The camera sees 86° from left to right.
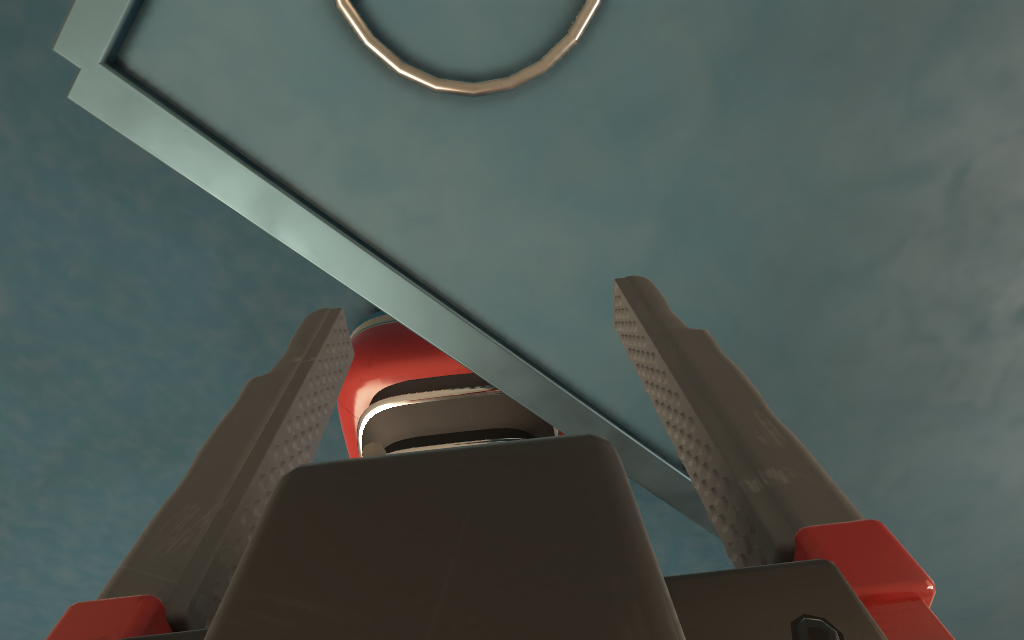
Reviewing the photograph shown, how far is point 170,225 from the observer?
1048 millimetres

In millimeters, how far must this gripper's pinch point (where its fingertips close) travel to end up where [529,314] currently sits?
142

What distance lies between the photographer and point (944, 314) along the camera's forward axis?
1.065 ft

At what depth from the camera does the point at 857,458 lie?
1.208ft

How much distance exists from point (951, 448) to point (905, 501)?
4.9cm

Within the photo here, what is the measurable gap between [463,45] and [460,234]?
0.291 ft

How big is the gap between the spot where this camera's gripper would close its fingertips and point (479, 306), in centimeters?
13.8

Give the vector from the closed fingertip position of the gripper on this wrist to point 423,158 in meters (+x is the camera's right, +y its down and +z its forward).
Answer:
(-0.034, -0.079, 0.102)

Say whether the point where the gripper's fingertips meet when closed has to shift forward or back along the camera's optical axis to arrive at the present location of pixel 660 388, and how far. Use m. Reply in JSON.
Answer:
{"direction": "back", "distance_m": 0.042}

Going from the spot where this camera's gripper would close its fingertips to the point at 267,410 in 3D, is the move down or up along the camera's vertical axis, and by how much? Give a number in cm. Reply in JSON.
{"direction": "down", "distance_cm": 2.0}

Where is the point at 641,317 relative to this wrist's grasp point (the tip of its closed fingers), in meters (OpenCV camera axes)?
(0.042, 0.000, -0.028)

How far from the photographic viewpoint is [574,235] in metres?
0.291

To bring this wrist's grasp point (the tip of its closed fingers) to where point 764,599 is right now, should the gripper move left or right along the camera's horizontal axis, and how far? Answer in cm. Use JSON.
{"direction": "right", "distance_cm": 3.6}

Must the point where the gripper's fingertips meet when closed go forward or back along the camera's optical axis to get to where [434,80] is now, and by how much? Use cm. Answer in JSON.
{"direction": "forward", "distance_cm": 8.1}

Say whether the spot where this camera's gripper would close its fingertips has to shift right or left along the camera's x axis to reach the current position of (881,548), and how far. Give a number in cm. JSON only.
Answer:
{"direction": "right", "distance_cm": 5.7}

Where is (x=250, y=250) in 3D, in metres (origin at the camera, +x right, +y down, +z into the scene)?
(-0.513, -0.136, 1.077)

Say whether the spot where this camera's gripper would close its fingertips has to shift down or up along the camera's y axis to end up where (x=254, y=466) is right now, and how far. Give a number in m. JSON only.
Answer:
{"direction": "down", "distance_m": 0.028}

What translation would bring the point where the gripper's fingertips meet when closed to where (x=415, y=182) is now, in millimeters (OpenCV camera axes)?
(-39, -68, 106)

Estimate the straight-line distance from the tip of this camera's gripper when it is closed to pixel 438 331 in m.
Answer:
0.140
